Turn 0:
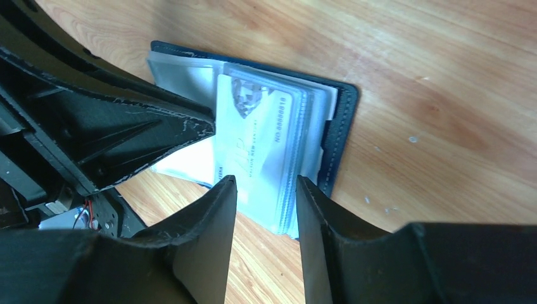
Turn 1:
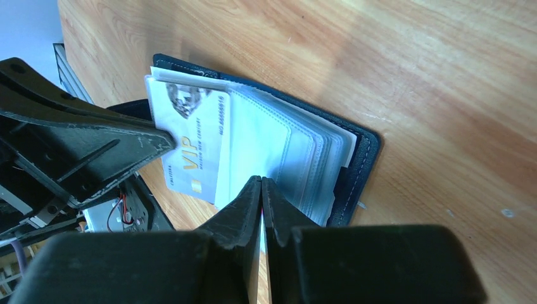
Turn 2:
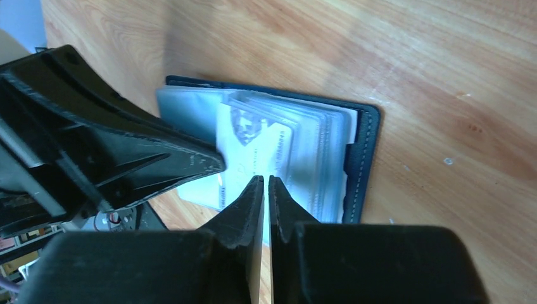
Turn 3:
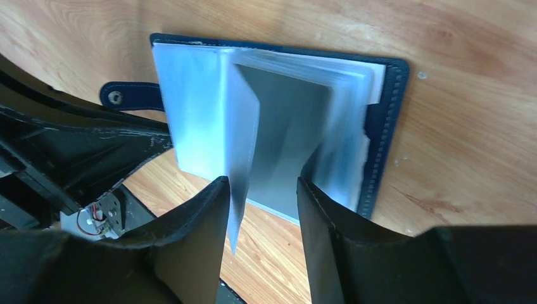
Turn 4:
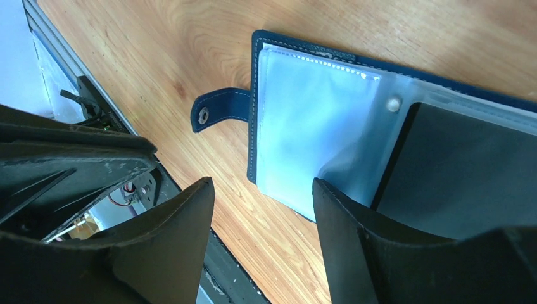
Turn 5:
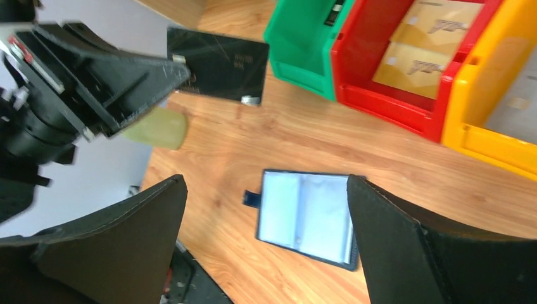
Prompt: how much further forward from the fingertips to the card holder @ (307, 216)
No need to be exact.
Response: 0.07 metres

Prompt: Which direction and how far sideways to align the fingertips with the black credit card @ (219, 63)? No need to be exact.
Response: Left by 0.03 metres

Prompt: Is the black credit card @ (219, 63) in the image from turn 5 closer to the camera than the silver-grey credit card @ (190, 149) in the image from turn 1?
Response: No

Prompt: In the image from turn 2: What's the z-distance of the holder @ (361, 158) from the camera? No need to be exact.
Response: 0.13 metres

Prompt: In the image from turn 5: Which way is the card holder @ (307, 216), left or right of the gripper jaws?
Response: Right

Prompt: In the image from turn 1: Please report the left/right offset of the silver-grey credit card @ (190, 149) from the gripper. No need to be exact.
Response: Left by 0.04 metres

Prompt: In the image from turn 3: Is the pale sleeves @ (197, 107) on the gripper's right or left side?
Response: Left

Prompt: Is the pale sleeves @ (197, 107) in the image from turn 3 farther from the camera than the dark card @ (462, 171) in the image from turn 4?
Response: Yes

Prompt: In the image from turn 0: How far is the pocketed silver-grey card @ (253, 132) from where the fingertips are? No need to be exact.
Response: 0.03 metres

